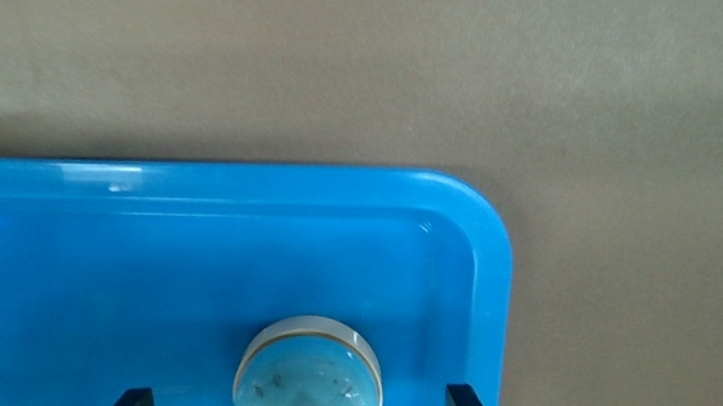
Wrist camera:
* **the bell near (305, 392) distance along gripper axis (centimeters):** 2.2
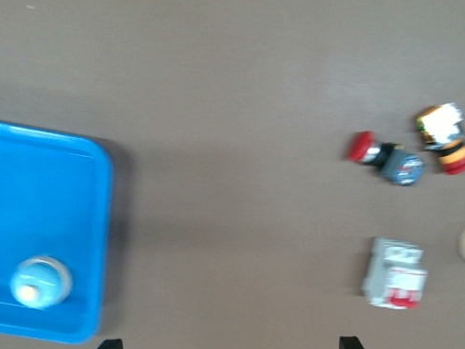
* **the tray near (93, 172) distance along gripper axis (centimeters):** 28.5
